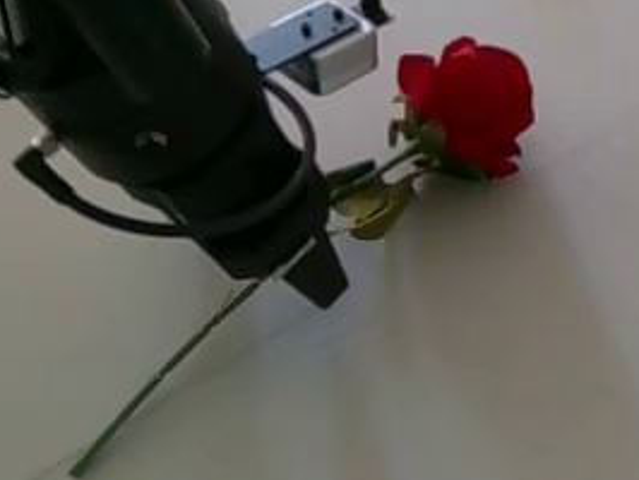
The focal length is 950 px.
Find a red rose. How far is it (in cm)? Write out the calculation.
Pixel: (481, 109)
Opposite edges: (398, 79), (530, 125)
Apparent size = √((530 - 398)² + (125 - 79)²) = 140 px
True size ≈ 7.7 cm
Depth = focal length · true size / apparent size = 950 · 7.7 / 140 = 52.2 cm
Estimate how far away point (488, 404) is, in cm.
46.2
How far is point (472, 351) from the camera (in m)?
0.481
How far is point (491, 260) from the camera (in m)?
0.515
